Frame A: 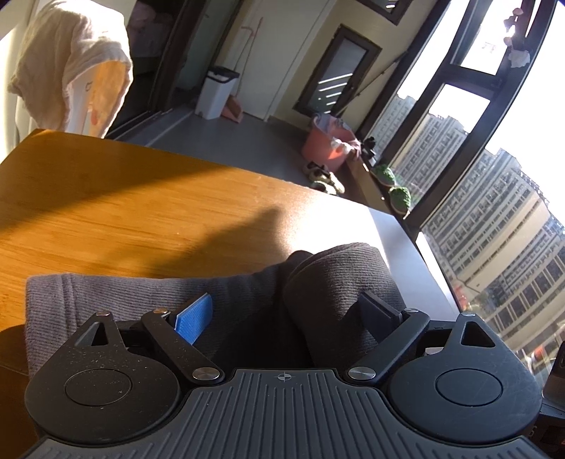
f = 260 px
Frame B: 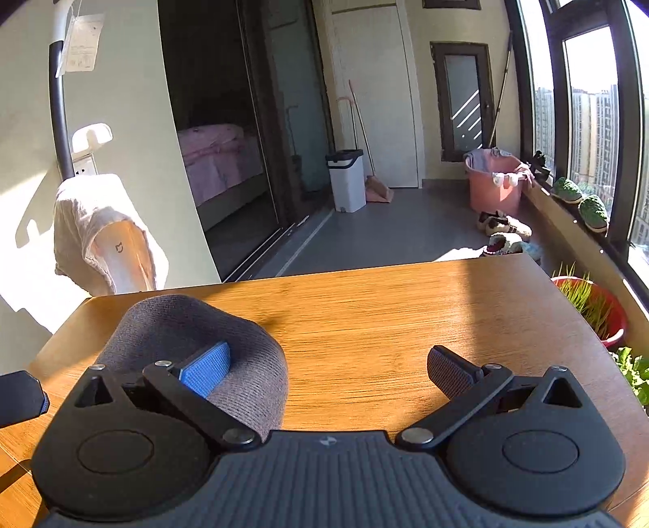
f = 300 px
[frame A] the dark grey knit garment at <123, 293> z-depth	13 cm
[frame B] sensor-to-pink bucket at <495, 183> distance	146 cm
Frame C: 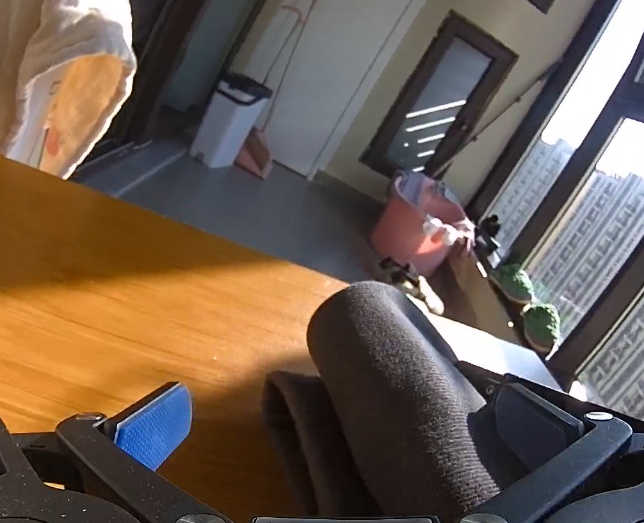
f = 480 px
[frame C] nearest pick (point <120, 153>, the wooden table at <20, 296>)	the wooden table at <20, 296>
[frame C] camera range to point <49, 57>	27 cm
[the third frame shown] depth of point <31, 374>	17 cm
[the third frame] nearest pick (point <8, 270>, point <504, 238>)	point <8, 270>
